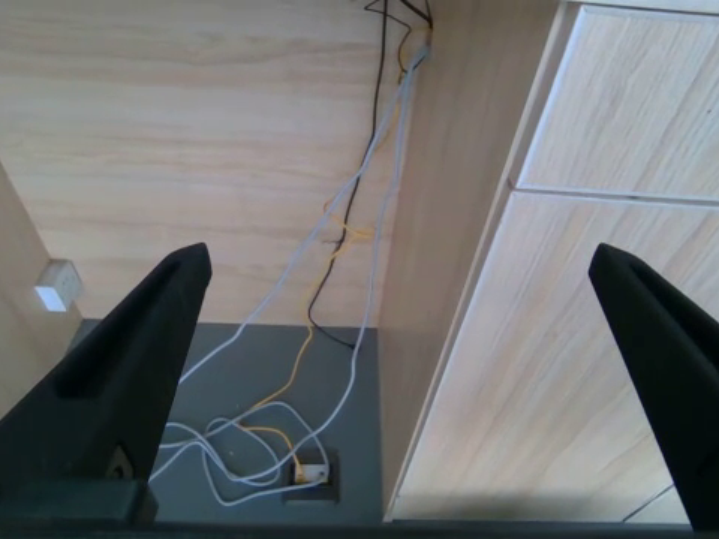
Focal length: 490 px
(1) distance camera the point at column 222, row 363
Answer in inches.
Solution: 47.4 in.
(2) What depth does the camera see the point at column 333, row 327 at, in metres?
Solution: 1.280 m.
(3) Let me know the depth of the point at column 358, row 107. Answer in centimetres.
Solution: 86.9 cm.
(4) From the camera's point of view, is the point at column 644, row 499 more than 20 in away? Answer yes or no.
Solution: Yes.
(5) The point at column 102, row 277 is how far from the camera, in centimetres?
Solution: 117.5 cm.
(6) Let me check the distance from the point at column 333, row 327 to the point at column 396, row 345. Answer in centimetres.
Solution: 38.4 cm.
